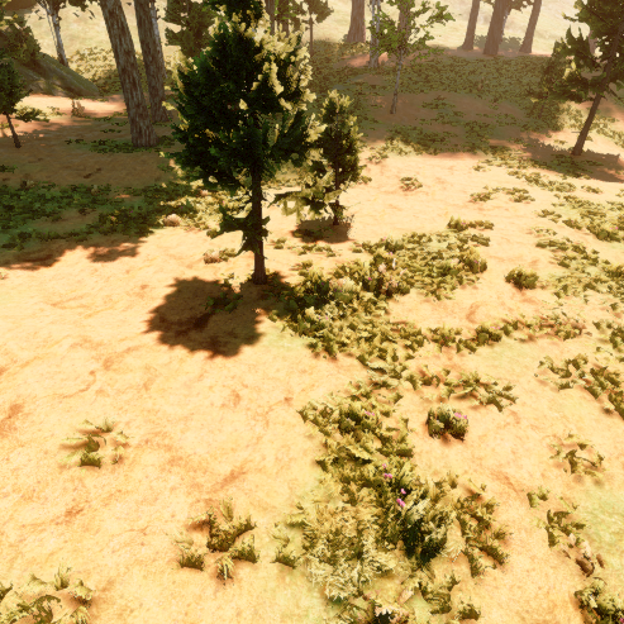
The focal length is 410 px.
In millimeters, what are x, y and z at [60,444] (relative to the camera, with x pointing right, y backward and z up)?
(-3117, -5043, -1652)

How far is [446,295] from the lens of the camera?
353 inches

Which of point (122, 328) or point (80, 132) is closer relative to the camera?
point (122, 328)

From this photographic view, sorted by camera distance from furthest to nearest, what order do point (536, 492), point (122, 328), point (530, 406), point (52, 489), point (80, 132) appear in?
point (80, 132)
point (122, 328)
point (530, 406)
point (536, 492)
point (52, 489)

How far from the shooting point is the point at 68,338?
6.90m

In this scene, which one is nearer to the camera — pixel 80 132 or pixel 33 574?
pixel 33 574

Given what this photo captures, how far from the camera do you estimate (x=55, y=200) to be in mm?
13492

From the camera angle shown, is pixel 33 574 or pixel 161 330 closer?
pixel 33 574

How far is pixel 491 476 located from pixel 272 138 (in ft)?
57.6

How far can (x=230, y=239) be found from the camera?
11.7 metres

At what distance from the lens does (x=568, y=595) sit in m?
4.17

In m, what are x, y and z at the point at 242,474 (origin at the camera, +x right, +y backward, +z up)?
(-0.87, -5.06, -2.04)

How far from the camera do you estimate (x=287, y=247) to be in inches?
440

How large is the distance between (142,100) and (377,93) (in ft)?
44.5

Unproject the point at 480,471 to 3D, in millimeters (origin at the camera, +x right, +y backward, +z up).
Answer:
(2228, -5269, -2111)

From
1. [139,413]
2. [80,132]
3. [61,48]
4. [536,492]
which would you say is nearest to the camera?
[536,492]

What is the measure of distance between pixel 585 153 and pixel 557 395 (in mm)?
18730

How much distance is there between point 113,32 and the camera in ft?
51.1

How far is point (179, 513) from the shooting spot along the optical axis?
14.9 feet

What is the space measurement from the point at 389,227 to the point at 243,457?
30.1ft

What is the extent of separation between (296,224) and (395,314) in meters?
5.71

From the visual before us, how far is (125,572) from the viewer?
155 inches

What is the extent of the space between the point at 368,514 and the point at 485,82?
2810cm
